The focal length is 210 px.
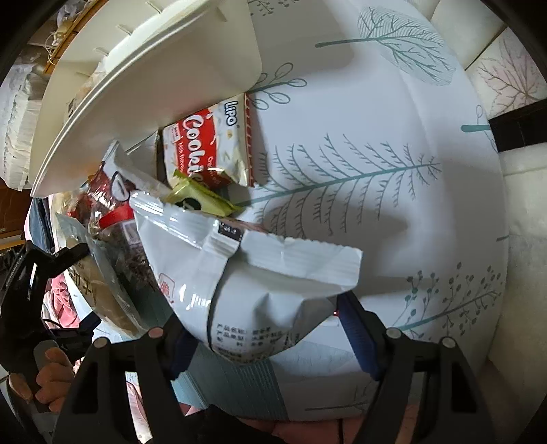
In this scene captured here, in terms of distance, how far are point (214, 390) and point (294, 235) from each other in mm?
202

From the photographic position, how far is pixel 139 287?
0.176 m

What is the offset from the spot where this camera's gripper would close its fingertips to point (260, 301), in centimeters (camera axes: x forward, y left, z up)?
(-6.1, 0.6, 1.4)

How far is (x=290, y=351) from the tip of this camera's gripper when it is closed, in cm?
6.5

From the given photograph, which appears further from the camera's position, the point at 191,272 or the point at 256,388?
the point at 256,388

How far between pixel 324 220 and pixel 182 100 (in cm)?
12.3

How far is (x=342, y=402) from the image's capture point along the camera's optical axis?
150mm

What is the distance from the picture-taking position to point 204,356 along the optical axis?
0.577 feet

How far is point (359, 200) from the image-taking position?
0.123 m

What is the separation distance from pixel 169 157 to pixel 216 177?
0.048m

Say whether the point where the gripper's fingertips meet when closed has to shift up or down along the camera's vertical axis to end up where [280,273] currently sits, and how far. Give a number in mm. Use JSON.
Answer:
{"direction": "up", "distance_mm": 22}

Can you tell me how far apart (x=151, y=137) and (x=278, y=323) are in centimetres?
16.5

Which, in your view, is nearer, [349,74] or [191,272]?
[191,272]

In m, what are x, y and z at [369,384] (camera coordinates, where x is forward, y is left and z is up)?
(0.141, -0.087, -0.137)

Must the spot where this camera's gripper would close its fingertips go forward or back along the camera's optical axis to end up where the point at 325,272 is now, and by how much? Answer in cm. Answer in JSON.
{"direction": "back", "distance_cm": 5.3}

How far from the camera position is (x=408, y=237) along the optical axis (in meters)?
0.118

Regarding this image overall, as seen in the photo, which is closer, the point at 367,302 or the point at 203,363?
the point at 367,302

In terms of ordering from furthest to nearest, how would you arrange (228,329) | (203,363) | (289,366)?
(203,363), (289,366), (228,329)

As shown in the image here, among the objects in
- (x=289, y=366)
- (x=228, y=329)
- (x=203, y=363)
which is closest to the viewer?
(x=228, y=329)

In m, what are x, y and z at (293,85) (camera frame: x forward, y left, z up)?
(0.119, -0.013, 0.105)

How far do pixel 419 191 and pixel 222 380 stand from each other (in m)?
0.246

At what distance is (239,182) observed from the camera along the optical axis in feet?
0.417

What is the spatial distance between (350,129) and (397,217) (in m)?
0.064

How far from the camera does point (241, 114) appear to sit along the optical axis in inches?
4.70

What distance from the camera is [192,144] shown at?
128mm

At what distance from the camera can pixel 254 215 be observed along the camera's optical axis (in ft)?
0.460

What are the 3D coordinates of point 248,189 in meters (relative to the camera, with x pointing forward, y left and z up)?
(0.138, 0.018, 0.031)
